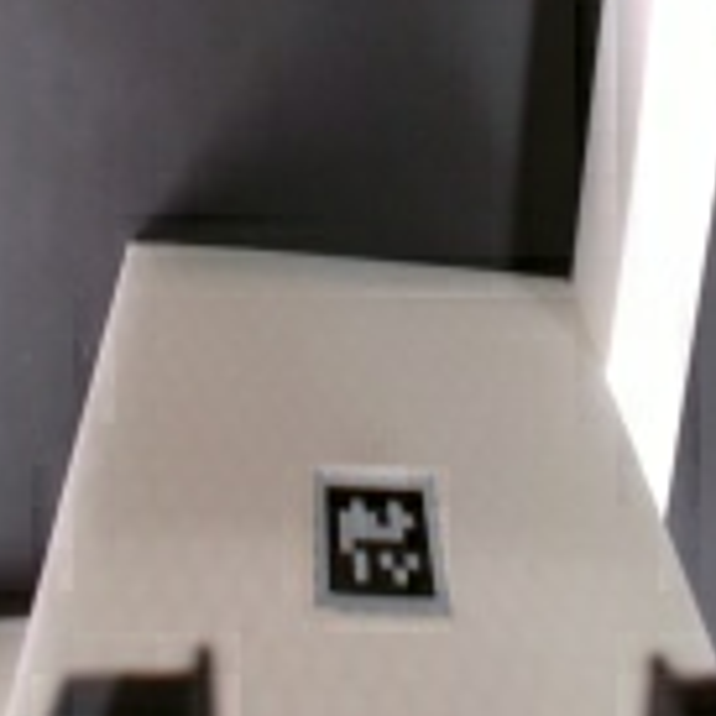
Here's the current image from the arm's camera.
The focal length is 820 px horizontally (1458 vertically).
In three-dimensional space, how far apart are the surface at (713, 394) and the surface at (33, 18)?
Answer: 19.5 cm
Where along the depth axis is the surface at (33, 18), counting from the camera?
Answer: 20.1 cm
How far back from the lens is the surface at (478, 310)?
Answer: 21.2 cm
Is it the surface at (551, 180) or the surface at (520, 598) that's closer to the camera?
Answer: the surface at (520, 598)
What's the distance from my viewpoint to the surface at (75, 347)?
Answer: 22.5 cm
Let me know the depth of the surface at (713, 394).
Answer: 24.1 cm
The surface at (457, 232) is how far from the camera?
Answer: 22.2 cm
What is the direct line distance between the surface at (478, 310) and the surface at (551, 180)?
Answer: 3.0 cm
